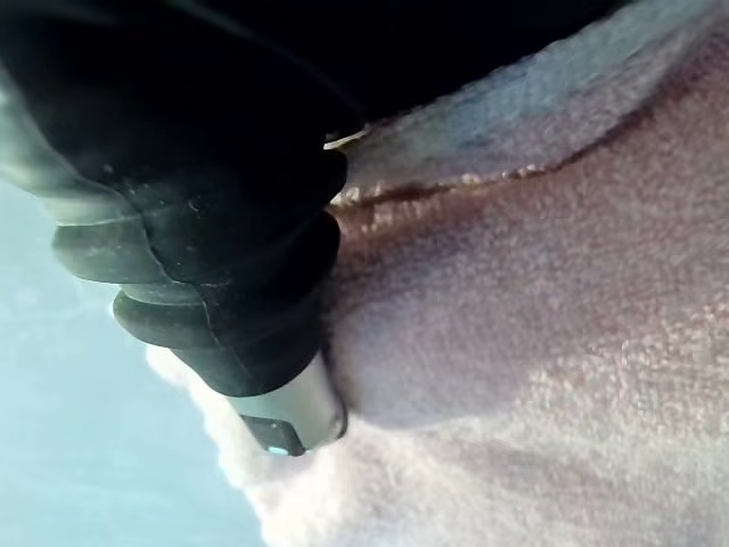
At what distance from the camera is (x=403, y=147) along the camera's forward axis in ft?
0.234

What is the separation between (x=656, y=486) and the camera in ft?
0.267

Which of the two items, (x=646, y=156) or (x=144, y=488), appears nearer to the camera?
(x=646, y=156)

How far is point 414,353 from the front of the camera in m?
0.084

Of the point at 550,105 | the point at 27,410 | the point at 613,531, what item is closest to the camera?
the point at 550,105

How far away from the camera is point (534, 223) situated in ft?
0.236

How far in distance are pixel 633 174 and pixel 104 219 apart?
10.1cm

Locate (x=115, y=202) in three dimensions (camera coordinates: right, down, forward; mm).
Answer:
(-38, -13, 55)

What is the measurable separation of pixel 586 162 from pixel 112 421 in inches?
13.85

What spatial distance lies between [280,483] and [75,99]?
12.2 centimetres

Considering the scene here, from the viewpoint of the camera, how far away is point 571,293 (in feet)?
0.241

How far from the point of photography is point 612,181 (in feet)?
0.231

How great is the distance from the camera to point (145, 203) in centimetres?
5.6

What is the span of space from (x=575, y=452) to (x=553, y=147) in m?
0.071

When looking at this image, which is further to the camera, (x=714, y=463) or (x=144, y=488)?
(x=144, y=488)

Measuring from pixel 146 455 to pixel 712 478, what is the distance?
1.135 ft

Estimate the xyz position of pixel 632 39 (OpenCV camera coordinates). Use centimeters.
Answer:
(5.5, -4.9, 6.7)

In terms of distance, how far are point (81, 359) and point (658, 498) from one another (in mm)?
342

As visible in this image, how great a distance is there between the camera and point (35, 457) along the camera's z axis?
30.5 cm

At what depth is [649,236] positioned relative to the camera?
0.071 m

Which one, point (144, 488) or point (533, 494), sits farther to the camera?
point (144, 488)

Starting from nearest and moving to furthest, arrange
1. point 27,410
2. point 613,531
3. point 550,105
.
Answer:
point 550,105, point 613,531, point 27,410

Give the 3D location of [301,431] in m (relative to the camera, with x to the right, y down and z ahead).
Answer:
(-0.014, 0.039, 0.093)
